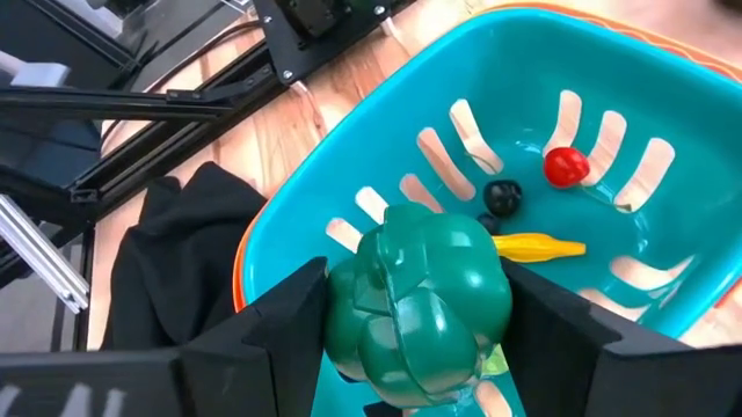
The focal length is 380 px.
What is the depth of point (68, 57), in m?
2.267
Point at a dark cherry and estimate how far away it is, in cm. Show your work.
Location: (503, 195)
Edge pixels: (502, 180), (502, 218)
Span in pixels = 218 - 180 = 38 px
True span: about 2.4 cm
Distance from the camera = focal length * true span / span in pixels = 380 * 2.4 / 38 = 24.0 cm
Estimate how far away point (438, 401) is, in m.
0.087
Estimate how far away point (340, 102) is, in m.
0.357
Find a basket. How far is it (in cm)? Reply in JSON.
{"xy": [526, 57], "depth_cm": 20.9}
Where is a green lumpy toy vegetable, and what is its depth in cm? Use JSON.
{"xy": [421, 299], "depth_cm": 8.1}
